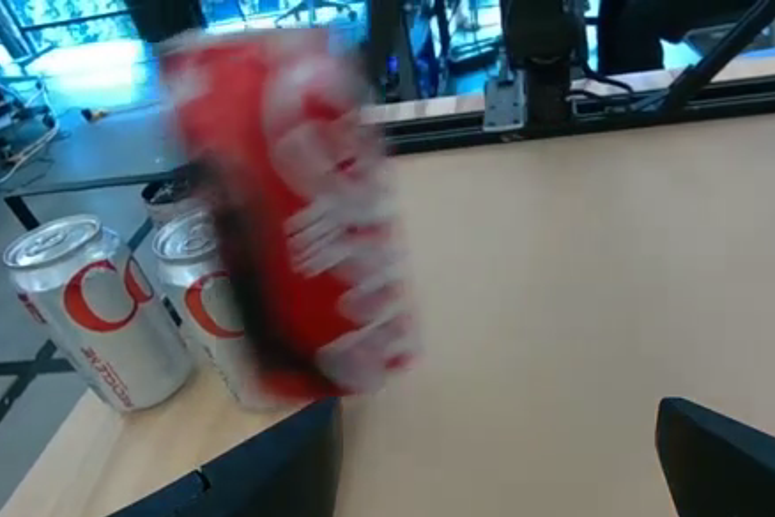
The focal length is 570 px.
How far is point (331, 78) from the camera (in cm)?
18.2
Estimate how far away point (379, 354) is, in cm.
22.6
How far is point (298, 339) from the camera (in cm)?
20.7
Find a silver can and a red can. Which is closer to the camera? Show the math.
Silver can: pixel (191, 275), depth: about 30.2 cm
Red can: pixel (283, 147), depth: about 17.9 cm
Comparison: 17.9 < 30.2
Closer to the camera: red can
